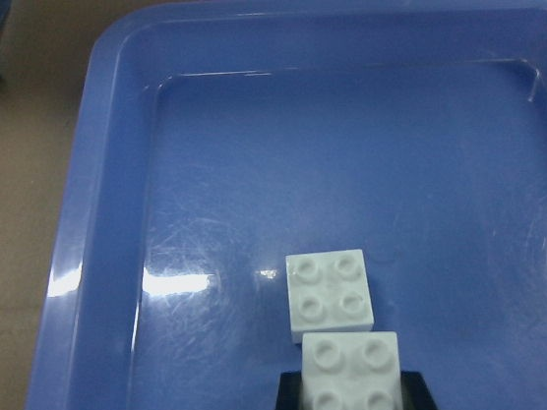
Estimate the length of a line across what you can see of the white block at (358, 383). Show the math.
True size ≈ 3.1 cm
Edges: (303, 383), (399, 383)
Size in the image = 399 - 303 = 96 px
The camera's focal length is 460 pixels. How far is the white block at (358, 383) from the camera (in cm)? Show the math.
Distance from the camera = focal length · true size / size in the image = 460 · 3.1 / 96 = 14.9 cm
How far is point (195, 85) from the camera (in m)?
0.256
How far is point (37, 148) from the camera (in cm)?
23.7
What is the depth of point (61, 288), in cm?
16.9
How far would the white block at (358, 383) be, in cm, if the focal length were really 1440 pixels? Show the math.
Distance from the camera = focal length · true size / size in the image = 1440 · 3.1 / 96 = 46.5 cm
